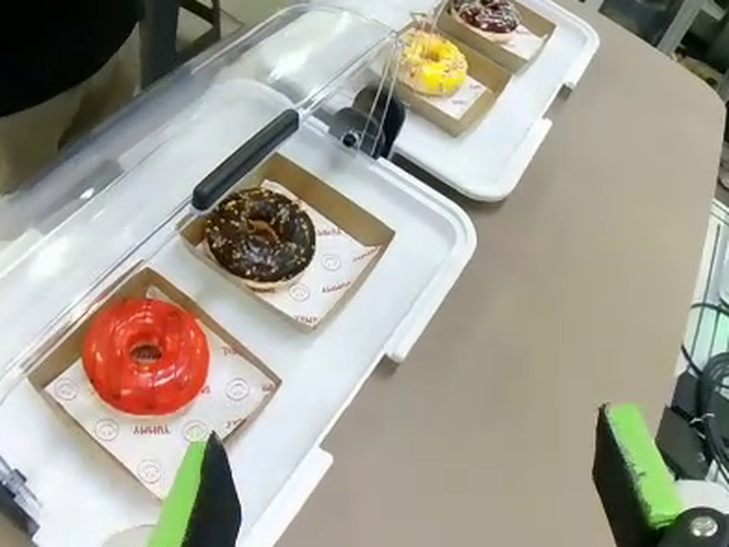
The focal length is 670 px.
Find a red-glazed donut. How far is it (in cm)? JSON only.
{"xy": [145, 351], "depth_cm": 49.7}
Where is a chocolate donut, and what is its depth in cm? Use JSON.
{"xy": [262, 238], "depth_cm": 59.2}
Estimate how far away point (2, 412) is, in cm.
43.1
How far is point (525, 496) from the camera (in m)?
0.565
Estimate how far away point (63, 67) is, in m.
0.746
